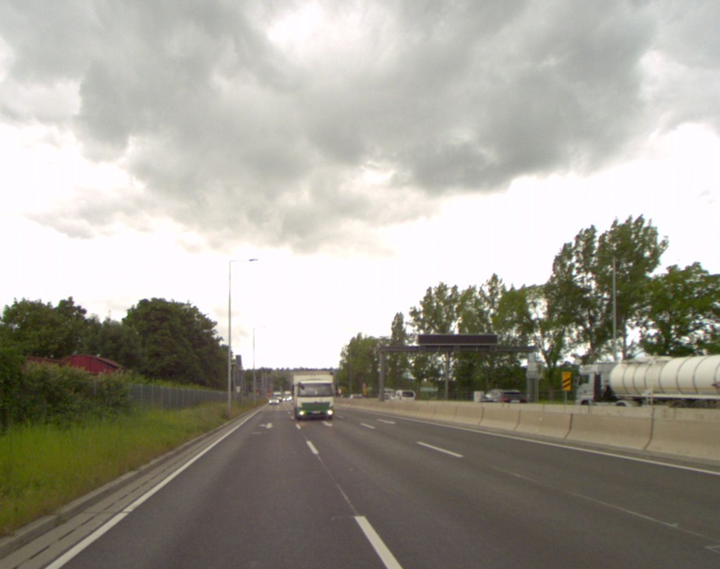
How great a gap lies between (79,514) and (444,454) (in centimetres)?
907

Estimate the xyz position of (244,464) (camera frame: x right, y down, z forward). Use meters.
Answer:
(-2.85, 4.34, 13.01)

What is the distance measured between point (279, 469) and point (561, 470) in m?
5.78

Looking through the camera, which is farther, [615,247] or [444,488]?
[615,247]

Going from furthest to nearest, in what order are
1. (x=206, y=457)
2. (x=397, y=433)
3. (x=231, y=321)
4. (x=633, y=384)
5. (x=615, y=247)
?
1. (x=615, y=247)
2. (x=231, y=321)
3. (x=633, y=384)
4. (x=397, y=433)
5. (x=206, y=457)

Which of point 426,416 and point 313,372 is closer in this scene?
point 426,416

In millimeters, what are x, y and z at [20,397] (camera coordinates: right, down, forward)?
(-9943, 3176, 15104)

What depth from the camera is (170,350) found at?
6383 centimetres

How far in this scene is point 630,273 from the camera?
5507 cm

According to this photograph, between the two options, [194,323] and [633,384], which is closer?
[633,384]

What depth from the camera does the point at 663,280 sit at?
4769 centimetres

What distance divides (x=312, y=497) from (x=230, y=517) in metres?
1.54

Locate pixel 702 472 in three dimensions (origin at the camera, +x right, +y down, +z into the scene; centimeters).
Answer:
(599, 339, 1041)

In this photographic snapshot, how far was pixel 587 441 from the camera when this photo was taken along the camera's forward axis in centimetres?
1524

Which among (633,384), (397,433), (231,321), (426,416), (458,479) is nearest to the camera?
(458,479)

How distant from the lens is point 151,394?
30146mm

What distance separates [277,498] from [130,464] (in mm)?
4038

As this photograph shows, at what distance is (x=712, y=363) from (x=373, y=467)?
22.2 metres

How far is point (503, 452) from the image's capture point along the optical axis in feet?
46.2

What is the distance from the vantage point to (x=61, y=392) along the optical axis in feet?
58.2

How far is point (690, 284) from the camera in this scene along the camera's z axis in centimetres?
4712

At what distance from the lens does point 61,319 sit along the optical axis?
50846mm

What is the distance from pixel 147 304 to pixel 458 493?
209 feet
